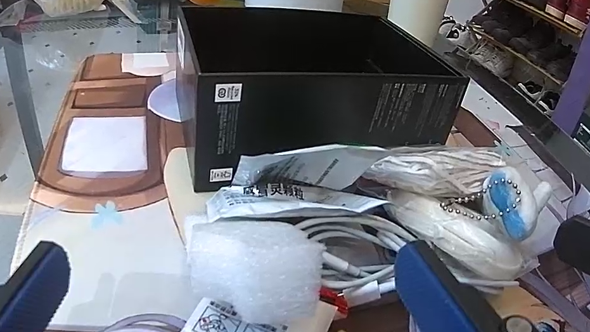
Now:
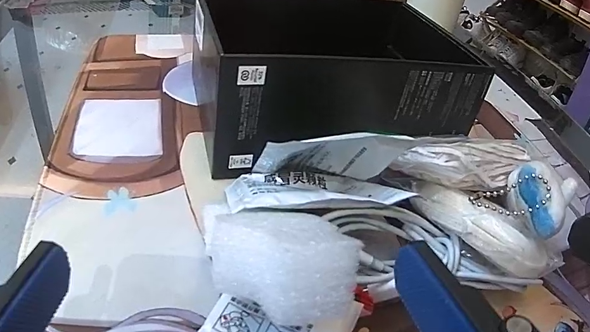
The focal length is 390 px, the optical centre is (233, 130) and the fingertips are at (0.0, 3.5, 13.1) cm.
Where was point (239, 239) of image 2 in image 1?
[214, 246]
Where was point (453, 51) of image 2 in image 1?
[429, 63]
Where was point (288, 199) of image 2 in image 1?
[262, 208]
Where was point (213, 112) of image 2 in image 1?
[193, 128]
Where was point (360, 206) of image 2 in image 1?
[333, 214]
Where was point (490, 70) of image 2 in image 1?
[463, 81]
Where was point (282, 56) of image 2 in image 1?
[258, 74]
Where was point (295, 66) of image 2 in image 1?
[271, 83]
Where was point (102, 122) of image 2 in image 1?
[90, 139]
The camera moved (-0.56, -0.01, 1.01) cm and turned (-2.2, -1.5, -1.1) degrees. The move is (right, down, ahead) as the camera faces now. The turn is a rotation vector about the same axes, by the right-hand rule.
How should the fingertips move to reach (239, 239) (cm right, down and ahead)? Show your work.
Same point in image 1: (214, 246)
Lens distortion: small
Corrected for the turn = (214, 246) rotated by (2.2, 1.5, 1.1) degrees = (222, 229)
Disparity in x = 222 - 239 = -17 px
Pixels from centre = 222 - 233 = -11 px
Depth = (focal length · move right - pixels from centre · move ahead) / disparity = (390 · (-0.56) - (-11) · 1.01) / (-17) = (-218.4 - (-11.11)) / (-17) = -207.29 / (-17) = 12.2 cm
Right of the camera = (x - centre x) · depth / focal length = (239 - 233) · 12.2 / 390 = 0.2 cm
Down from the camera = (y - centre y) · depth / focal length = (239 - 130) · 12.2 / 390 = 3.4 cm
From the fingertips = (right, down, depth) - fingertips = (0.2, 3.4, 12.2) - (0.0, 3.5, 13.1) = (0.2, -0.1, -0.9) cm
Would closing now pinch that exact spot? yes
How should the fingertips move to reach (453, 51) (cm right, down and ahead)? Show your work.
Same point in image 1: (429, 63)
Lens distortion: too large to triangulate
Depth ≈ 23.7 cm
Right of the camera ≈ 15.3 cm
Down from the camera ≈ -5.5 cm
From the fingertips = (right, down, depth) - fingertips = (15.3, -5.5, 23.7) - (0.0, 3.5, 13.1) = (15.3, -9.0, 10.6) cm
Would closing now pinch that exact spot? no
